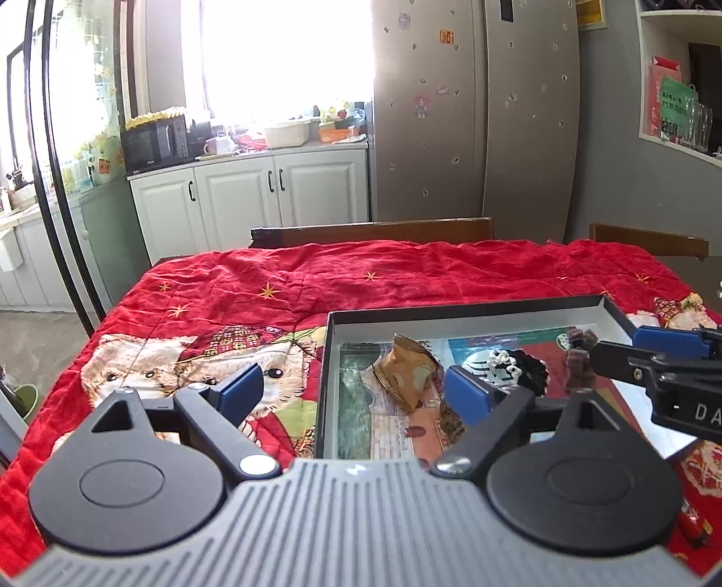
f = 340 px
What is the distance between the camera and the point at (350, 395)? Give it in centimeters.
26.9
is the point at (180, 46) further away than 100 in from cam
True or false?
false
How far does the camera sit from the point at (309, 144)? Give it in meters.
1.577
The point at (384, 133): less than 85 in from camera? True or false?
true
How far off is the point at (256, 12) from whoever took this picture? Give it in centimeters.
147.4
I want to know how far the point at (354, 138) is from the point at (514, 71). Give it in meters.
0.856
